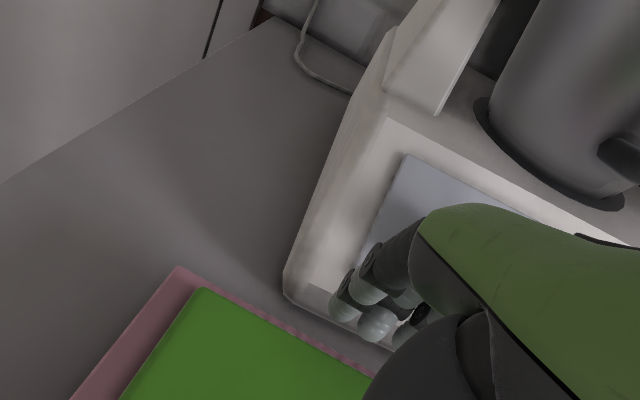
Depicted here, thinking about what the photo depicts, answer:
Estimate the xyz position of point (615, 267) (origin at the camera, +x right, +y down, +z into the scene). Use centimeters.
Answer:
(4.2, 1.0, 6.9)

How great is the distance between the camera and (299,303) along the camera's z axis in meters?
0.28

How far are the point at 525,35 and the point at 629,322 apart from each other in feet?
1.05

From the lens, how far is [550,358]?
65mm

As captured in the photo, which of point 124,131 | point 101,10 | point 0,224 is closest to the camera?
point 0,224

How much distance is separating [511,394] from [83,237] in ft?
0.82

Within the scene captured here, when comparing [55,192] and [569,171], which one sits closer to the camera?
[55,192]

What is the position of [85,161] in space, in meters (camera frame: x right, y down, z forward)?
(-0.149, -0.024, 0.307)

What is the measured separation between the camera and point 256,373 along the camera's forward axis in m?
0.20

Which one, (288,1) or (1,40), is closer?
(288,1)

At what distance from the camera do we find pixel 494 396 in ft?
0.26

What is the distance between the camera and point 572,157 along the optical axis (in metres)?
0.31

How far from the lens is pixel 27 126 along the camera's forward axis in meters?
0.84

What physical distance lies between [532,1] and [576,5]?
0.14m

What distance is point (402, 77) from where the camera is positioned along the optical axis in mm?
321

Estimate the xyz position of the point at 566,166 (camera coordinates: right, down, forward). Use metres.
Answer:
(0.163, -0.022, 0.319)

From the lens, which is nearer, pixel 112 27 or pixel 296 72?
pixel 296 72

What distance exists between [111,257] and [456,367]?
227 mm

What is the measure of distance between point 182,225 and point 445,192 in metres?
0.16

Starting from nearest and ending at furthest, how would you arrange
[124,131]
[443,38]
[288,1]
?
[443,38] → [124,131] → [288,1]

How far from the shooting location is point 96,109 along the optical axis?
0.79 metres

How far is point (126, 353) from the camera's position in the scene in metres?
0.19

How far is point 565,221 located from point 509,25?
0.21 m
